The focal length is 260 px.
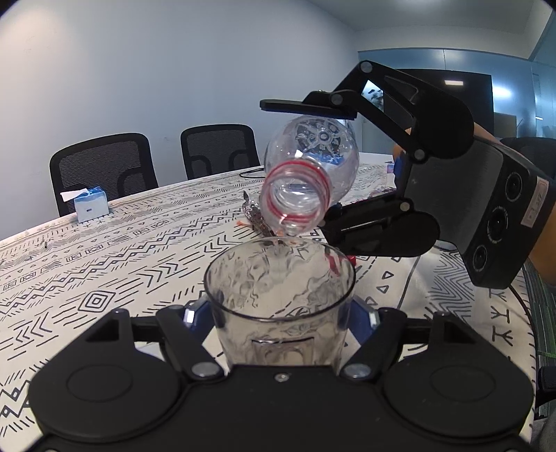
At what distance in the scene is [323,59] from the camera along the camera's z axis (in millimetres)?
2504

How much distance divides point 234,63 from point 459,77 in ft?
8.643

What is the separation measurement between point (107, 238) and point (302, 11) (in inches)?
119.92

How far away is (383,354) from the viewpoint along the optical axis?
0.219 feet

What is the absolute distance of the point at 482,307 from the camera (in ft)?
0.639

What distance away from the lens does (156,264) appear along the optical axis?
0.325m

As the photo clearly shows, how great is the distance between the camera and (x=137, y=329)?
0.083 metres

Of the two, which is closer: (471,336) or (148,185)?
(471,336)

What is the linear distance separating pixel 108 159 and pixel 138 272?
77.4cm

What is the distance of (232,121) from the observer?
189.2 centimetres

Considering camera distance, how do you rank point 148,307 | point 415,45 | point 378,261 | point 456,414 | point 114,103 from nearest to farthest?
point 456,414 < point 148,307 < point 378,261 < point 114,103 < point 415,45

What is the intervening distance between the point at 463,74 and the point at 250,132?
283.1 cm

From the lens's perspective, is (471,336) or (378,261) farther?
(378,261)

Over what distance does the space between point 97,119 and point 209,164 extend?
81.9cm

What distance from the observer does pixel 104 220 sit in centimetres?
53.9

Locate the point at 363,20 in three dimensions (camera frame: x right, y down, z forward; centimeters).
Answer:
(111.0, -290.0, 254.2)

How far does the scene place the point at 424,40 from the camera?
2.368 metres

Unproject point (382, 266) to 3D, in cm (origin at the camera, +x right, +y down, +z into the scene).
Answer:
(11.9, 4.1, 29.2)

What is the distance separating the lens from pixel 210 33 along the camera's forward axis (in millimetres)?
1523

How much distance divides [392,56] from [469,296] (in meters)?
3.822

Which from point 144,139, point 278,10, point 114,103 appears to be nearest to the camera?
point 144,139

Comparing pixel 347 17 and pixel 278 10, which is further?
pixel 347 17

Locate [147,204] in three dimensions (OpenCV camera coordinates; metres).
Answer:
(-0.376, -0.077, 0.654)
